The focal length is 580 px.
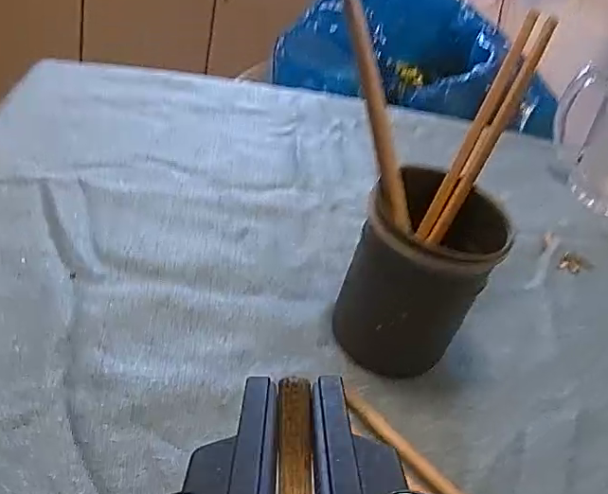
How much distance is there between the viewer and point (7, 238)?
35.9cm

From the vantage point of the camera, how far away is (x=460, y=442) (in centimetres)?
31.1

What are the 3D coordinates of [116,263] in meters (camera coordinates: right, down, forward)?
(-0.121, 0.011, 0.365)

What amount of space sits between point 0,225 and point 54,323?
10.2 cm

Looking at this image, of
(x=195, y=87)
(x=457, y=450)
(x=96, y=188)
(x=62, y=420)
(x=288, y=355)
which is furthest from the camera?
(x=195, y=87)

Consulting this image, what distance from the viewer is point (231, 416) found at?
296 millimetres

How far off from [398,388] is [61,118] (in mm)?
374

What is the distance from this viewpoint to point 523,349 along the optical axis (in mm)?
382

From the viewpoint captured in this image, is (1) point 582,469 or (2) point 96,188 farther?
(2) point 96,188

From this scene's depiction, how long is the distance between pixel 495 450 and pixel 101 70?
20.66 inches

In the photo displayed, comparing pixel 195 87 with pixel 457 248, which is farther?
pixel 195 87

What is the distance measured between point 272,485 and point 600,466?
31.1 centimetres

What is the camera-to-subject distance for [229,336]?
340 mm

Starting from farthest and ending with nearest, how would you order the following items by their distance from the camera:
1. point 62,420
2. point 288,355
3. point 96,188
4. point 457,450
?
point 96,188 → point 288,355 → point 457,450 → point 62,420

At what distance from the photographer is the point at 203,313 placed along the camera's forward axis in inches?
13.74

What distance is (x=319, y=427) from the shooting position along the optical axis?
10.4 cm

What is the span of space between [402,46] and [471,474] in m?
0.746

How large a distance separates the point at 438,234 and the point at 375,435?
12.0cm

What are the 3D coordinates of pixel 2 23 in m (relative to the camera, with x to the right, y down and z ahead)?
(-0.867, -0.645, 1.427)

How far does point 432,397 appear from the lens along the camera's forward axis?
334 millimetres

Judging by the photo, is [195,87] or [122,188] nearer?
[122,188]

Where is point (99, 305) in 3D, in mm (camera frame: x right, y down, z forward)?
(-123, 35, 335)

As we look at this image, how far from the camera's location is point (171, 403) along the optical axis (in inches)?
11.56
